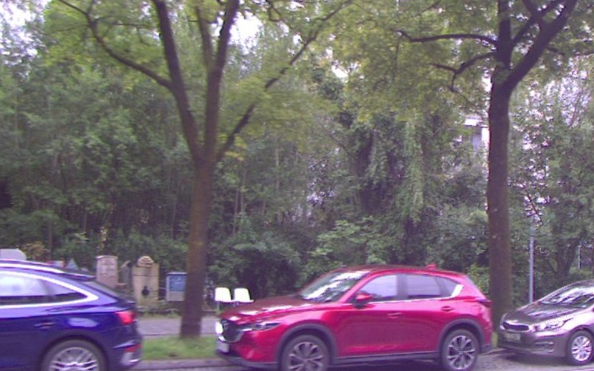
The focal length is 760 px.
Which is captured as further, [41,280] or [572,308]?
[572,308]

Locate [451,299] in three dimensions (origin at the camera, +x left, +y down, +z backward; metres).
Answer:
(-2.47, 1.75, -11.88)

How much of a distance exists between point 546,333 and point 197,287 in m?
6.17

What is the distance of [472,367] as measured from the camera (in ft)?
36.7

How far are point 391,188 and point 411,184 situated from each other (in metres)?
0.73

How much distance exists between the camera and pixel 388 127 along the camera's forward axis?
90.1 feet

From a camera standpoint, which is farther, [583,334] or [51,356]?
[583,334]

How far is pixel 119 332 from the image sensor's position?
1009 centimetres

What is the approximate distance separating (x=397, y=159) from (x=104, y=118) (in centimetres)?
1054

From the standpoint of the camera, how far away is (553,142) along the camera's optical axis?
25.2 metres

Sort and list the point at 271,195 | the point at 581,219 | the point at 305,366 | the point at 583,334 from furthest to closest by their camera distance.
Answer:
the point at 271,195, the point at 581,219, the point at 583,334, the point at 305,366

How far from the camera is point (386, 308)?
11397 mm

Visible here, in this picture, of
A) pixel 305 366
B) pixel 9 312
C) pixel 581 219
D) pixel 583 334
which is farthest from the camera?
pixel 581 219

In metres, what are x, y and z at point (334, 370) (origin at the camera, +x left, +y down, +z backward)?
(-0.56, 2.64, -11.14)

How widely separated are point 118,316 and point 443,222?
18.2 m

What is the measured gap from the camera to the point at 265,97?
585 inches

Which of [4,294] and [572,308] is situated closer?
[4,294]

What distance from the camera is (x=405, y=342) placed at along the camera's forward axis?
38.1 ft

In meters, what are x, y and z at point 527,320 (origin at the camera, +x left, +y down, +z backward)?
(-4.04, 2.26, -12.86)

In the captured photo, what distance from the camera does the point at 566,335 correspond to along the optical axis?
41.6ft

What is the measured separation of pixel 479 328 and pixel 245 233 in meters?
15.6

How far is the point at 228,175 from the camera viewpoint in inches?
1083

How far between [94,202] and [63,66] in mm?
7515
